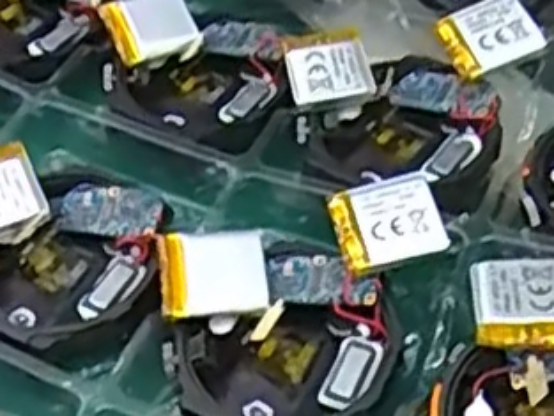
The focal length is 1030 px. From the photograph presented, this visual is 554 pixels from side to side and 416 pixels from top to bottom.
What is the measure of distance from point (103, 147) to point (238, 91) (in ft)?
0.13

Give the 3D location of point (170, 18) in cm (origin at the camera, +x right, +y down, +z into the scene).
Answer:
(-2.9, -5.2, 28.3)

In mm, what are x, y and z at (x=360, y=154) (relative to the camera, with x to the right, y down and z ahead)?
(22, -14, 269)

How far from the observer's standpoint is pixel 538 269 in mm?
219

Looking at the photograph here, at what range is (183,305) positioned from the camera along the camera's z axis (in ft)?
0.74

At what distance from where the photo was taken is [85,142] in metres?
0.28

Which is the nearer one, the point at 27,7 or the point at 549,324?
the point at 549,324

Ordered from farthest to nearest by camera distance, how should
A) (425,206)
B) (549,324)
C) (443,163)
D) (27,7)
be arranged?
(27,7) → (443,163) → (425,206) → (549,324)

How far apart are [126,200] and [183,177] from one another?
0.082ft

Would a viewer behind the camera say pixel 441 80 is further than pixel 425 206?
Yes

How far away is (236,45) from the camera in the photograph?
287mm

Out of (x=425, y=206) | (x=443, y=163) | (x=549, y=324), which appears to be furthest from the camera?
(x=443, y=163)

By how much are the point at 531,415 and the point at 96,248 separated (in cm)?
10.7

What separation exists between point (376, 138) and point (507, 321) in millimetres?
78

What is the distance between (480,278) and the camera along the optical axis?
0.22m

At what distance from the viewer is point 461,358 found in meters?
0.21

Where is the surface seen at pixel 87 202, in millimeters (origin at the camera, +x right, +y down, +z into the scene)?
(-46, -1, 251)

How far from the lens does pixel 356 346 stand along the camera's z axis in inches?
8.81

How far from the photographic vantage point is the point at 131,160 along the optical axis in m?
0.27

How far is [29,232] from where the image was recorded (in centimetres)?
24.6

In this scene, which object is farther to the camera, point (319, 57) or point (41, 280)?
point (319, 57)

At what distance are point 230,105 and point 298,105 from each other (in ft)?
0.07
